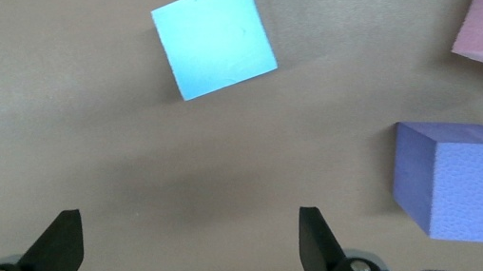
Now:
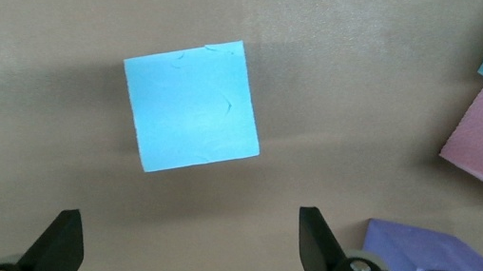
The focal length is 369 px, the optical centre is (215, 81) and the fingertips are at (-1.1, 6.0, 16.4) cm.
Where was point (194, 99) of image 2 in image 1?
[214, 32]
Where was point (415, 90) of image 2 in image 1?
out of view
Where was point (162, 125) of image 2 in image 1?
[191, 59]
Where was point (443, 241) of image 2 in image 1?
[469, 127]
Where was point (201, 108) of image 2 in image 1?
[220, 39]
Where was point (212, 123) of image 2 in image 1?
[232, 48]
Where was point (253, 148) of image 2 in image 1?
[271, 63]
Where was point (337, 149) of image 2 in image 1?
[353, 64]
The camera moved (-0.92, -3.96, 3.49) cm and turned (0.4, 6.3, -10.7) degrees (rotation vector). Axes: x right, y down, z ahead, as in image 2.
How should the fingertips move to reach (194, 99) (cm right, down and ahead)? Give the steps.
In image 1: (214, 32)
Lens distortion: small
Corrected for the turn = (214, 32) rotated by (-0.4, -6.3, 10.7) degrees = (182, 31)
Shift in y = 31 − 99 = -68 px
Pixels from centre = 31 − 81 = -50 px
Depth = (focal length × move down − pixels from centre × move ahead) / shift = (369 × (-3.96) − (-50) × 3.49) / (-68) = (-1461.24 − (-174.5)) / (-68) = -1286.74 / (-68) = 18.9 cm
Right of the camera = (x − centre x) × depth / focal length = (194 − 215) × 18.9 / 369 = -1.1 cm
Down from the camera = (y − centre y) × depth / focal length = (99 − 81) × 18.9 / 369 = 0.9 cm
Offset = (right, down, depth) − fingertips = (-1.1, 0.9, 18.9) − (-1.1, 6.0, 16.4) = (0.0, -5.1, 2.5) cm
Is that point where the fingertips would close? no
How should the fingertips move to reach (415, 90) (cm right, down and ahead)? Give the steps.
In image 1: out of view, so can't triangulate
Estimated depth ≈ 24.3 cm
Right of the camera = (x − centre x) × depth / focal length = (415 − 215) × 24.3 / 369 = 13.2 cm
Down from the camera = (y − centre y) × depth / focal length = (90 − 81) × 24.3 / 369 = 0.6 cm
Offset = (right, down, depth) − fingertips = (13.2, 0.6, 24.3) − (-1.1, 6.0, 16.4) = (14.3, -5.4, 7.9) cm
Is that point where the fingertips would close? no
